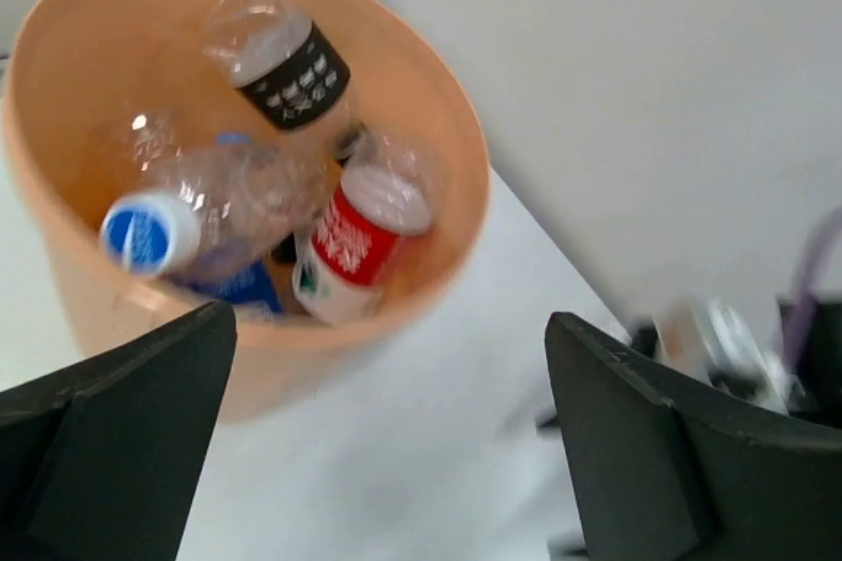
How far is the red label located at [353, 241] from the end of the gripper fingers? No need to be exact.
That's about 0.19 metres.
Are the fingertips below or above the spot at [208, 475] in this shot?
In the shot, the fingertips are above the spot at [208, 475].
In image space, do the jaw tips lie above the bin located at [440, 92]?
No.
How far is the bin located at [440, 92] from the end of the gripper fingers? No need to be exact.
That's about 0.24 metres.
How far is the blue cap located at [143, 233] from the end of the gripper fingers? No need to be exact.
That's about 0.10 metres.
